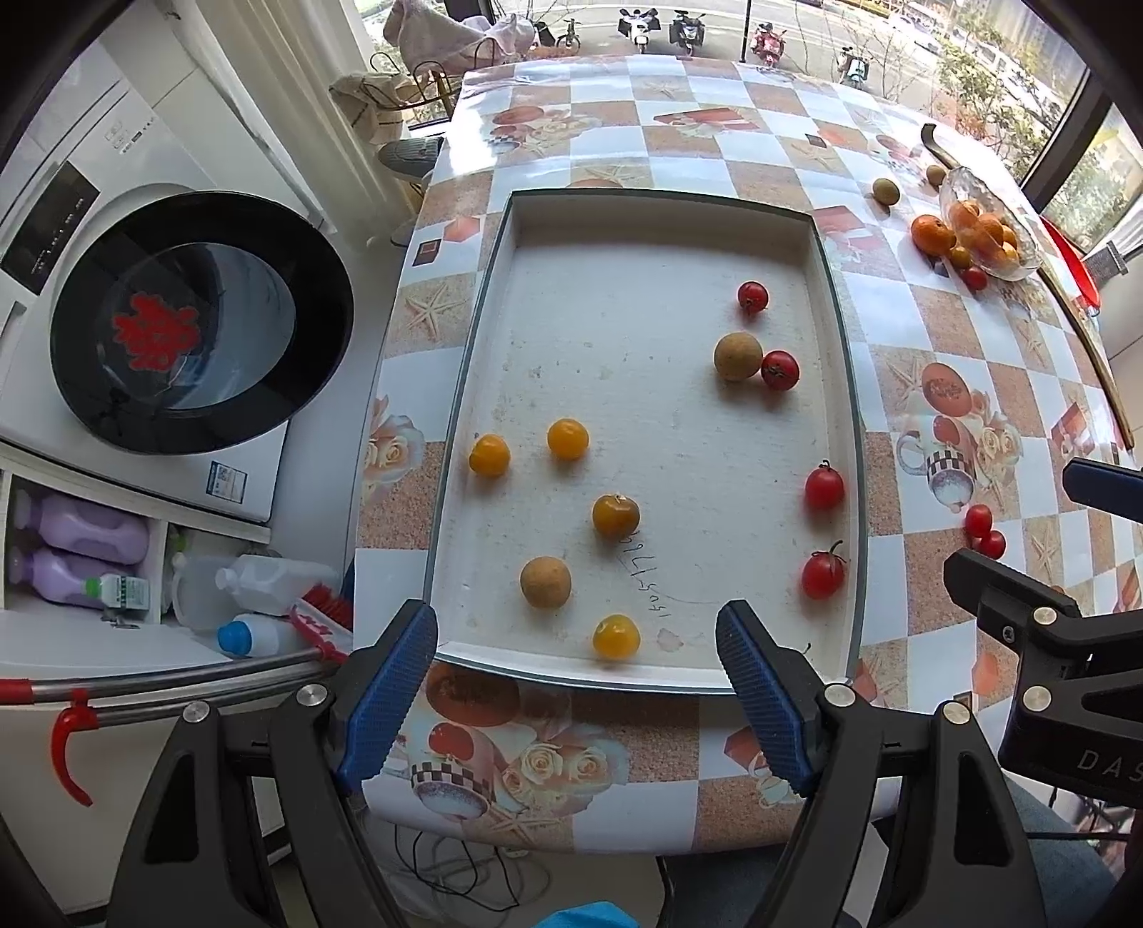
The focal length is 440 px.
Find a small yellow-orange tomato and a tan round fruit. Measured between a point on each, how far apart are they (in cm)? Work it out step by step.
Small yellow-orange tomato: at (616, 636), depth ≈ 19.3 cm
Tan round fruit: at (545, 578), depth ≈ 20.0 cm
Offset across the image ≈ 4.2 cm
Depth offset = 20.0 − 19.3 = 0.7 cm
Distance = √(offset across the image² + depth offset²) = √(4.2² + 0.7²) = 4.3 cm
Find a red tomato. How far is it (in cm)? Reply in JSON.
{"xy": [823, 485], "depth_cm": 20.2}
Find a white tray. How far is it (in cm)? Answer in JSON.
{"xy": [605, 304], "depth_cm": 25.4}
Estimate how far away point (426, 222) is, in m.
0.297
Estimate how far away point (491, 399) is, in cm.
24.8
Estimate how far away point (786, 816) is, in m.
0.173
